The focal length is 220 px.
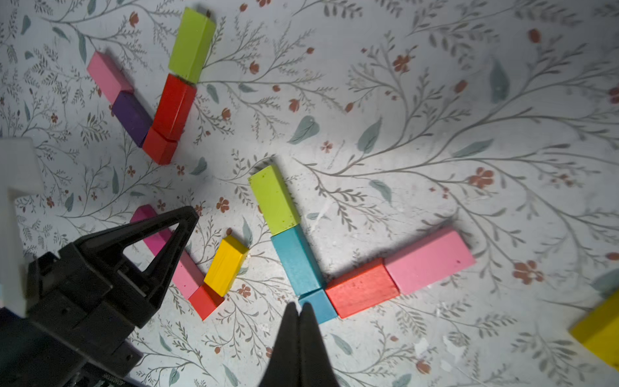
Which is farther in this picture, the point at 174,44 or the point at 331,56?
the point at 174,44

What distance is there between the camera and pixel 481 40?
0.549 feet

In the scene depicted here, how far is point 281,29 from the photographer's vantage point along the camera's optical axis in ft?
0.675

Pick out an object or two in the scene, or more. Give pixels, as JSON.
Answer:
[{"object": "small teal square brick", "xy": [318, 306]}]

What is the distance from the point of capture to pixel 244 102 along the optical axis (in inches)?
8.86

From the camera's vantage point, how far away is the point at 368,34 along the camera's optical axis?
0.613ft

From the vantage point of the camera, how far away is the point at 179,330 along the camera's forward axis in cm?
29.2

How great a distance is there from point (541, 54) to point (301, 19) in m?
0.185

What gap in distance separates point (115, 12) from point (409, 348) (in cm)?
47.8

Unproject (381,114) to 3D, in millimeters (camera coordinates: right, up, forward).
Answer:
(61, 64, 192)

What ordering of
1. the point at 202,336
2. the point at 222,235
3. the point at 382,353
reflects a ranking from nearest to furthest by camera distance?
the point at 382,353 → the point at 222,235 → the point at 202,336

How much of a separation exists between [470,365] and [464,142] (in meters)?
0.177

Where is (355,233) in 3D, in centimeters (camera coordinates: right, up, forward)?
(4.3, -3.5, 21.1)

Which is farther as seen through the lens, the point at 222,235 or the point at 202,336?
the point at 202,336

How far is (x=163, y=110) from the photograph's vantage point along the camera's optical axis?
0.236 m

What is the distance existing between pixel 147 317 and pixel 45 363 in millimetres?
47

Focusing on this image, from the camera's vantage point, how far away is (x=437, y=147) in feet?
0.603

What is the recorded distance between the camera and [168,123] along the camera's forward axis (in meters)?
0.236
